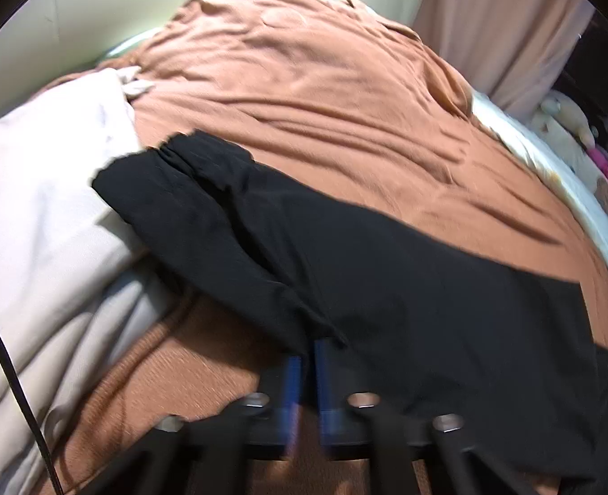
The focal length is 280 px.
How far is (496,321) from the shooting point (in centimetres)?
15.0

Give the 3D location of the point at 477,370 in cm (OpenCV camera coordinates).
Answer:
(10.2, 6.9, 12.8)

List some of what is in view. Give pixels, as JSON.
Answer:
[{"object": "pale pillow", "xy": [34, 214]}]

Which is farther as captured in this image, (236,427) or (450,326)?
(450,326)

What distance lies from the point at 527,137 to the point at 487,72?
0.49m

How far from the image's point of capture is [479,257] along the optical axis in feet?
0.61

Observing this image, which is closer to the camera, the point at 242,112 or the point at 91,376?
the point at 91,376

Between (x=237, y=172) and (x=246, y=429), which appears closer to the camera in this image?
(x=246, y=429)

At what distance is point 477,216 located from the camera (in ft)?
0.86

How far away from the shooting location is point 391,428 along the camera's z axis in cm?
6.1

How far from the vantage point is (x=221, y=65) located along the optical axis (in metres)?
0.26

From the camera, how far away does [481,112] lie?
1.885 ft

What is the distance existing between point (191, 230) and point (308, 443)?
0.337 ft

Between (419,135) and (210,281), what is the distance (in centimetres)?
33.1

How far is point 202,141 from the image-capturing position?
139 millimetres

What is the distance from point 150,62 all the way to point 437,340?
426mm

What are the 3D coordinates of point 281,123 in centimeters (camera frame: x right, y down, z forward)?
(-2.2, -12.0, 24.9)

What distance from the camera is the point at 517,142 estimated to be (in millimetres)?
552
